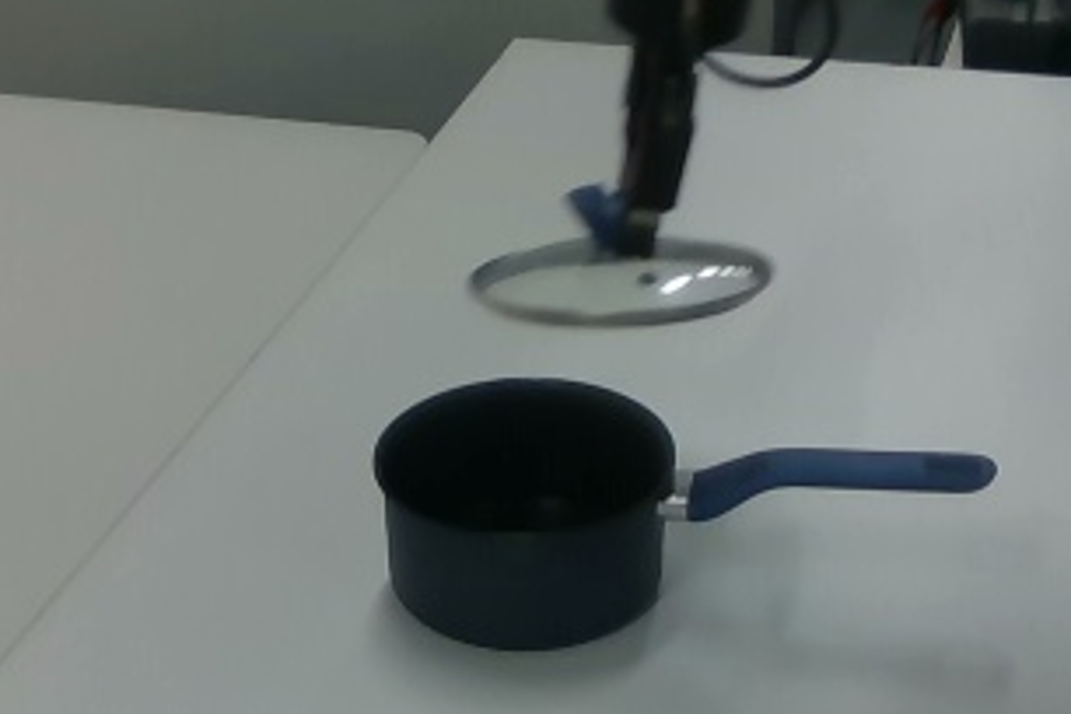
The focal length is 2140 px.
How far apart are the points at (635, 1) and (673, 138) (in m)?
0.07
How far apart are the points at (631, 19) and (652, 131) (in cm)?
5.8
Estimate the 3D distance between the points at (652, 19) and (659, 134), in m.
0.06
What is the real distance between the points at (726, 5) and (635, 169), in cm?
9.2
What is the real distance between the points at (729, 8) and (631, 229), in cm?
13.0
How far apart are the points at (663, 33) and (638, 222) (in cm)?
10.7
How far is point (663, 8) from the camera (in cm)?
106.8
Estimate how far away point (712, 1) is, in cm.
106.5
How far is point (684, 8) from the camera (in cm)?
106.6
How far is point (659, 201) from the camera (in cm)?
111.6
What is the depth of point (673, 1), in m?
1.06
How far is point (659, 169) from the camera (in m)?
1.10
